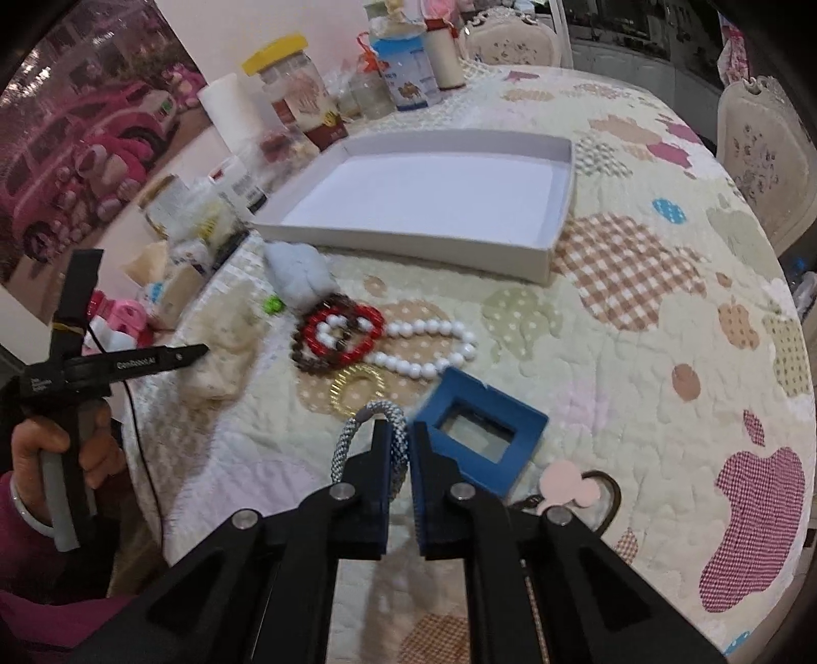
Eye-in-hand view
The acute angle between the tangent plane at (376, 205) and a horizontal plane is 1°.
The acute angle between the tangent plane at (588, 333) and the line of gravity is 90°.
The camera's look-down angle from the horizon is 53°.
